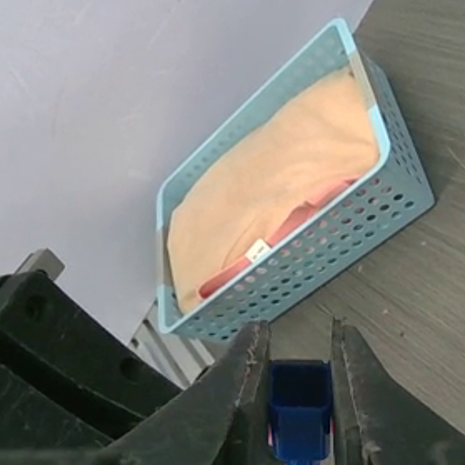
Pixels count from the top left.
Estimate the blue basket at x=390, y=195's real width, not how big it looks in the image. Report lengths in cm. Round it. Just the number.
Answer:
29
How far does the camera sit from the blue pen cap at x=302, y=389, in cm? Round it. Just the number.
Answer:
13
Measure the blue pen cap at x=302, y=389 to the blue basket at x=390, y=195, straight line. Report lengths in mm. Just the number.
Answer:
410
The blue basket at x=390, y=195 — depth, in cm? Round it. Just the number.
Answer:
53
